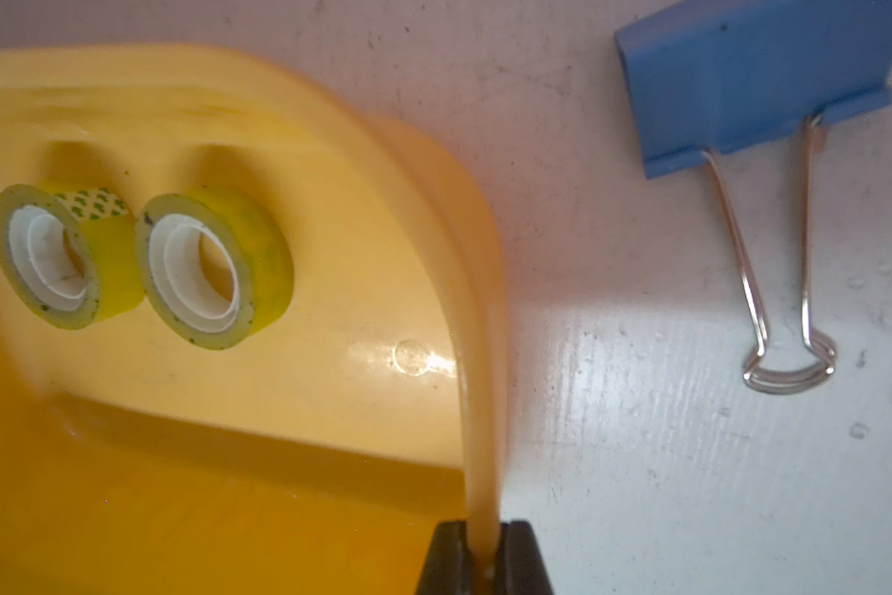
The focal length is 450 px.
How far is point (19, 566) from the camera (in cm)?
16.7
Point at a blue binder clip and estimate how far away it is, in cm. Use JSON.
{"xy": [764, 60], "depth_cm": 8.9}
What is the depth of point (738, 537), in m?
0.147
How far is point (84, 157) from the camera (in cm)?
15.2
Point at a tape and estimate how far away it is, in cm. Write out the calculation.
Location: (215, 318)
Opposite edges: (143, 284), (288, 248)
Size in pixels = sqrt((288 - 143)^2 + (284 - 248)^2) = 149 px
Actual size ≈ 4.8 cm
Depth = focal length * actual size / size in pixels = 450 * 4.8 / 149 = 14.5 cm
